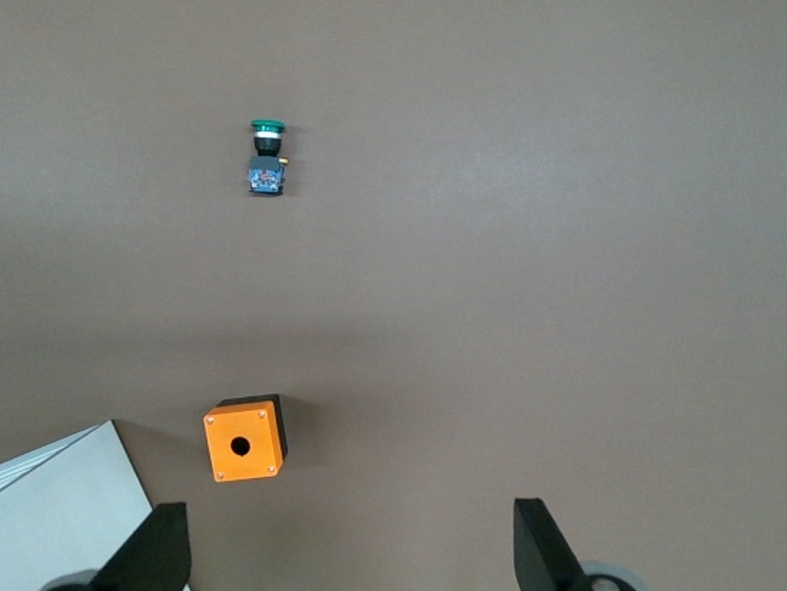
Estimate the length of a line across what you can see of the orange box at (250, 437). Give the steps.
Real size ≈ 8.4 cm
Opposite edges: (208, 444), (283, 433)
Apparent size = sqrt((283 - 208)^2 + (444 - 433)^2) = 76 px
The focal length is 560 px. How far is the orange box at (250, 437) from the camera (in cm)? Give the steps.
Depth = focal length * real size / apparent size = 560 * 8.4 / 76 = 61.9 cm
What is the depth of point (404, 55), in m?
0.62
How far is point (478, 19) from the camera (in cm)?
61.1
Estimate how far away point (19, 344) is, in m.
0.67
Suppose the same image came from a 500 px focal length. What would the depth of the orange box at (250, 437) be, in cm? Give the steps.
Depth = focal length * real size / apparent size = 500 * 8.4 / 76 = 55.3 cm
